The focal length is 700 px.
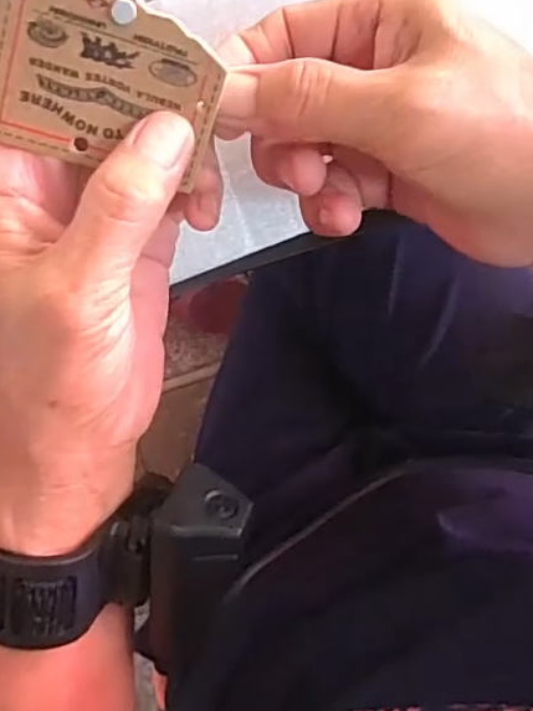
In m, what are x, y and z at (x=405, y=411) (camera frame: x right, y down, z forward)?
(0.088, 0.033, 0.457)

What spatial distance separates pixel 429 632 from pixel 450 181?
21.4cm

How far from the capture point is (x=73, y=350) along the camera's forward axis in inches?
7.64

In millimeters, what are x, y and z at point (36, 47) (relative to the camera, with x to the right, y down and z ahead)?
(-66, -88, 187)

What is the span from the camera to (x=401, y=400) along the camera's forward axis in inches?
17.92

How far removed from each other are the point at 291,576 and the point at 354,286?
0.173 metres

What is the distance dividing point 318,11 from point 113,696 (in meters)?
0.258

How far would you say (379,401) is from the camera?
457mm

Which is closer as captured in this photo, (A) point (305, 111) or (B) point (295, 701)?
(A) point (305, 111)

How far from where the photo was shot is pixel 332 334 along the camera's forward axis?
46.1cm

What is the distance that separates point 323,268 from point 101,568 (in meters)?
0.251

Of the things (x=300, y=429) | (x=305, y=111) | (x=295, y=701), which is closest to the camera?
(x=305, y=111)

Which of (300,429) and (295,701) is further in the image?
(300,429)

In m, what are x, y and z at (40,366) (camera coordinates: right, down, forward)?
(-0.064, 0.002, 0.197)

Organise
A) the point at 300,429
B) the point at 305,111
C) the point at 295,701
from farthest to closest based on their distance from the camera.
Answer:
the point at 300,429 → the point at 295,701 → the point at 305,111

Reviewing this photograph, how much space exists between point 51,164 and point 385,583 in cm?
25.3

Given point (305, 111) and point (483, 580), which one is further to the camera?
point (483, 580)

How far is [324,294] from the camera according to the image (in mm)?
451

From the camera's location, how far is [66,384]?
0.200m

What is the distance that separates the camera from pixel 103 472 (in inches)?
9.27

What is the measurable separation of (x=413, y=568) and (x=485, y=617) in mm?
43

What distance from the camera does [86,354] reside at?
0.196 m

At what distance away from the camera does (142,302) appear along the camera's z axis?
0.798ft
